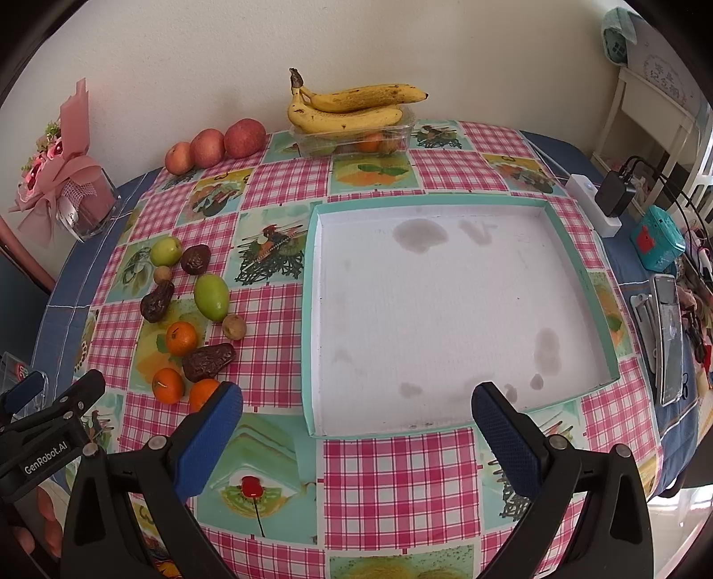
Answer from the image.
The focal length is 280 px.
Input: What distance is the bare tray near <575, 262> from the camera at?
A. 67.9 cm B. 23.6 cm C. 33.6 cm D. 47.7 cm
Output: B
Input: Could you work out the distance between the bare tray near <575, 262> and pixel <387, 193>?
A. 13.4 cm B. 24.5 cm C. 7.3 cm
Output: B
Input: Pixel <509, 260> or pixel <288, 128>, which one's closer?
A. pixel <509, 260> B. pixel <288, 128>
Output: A
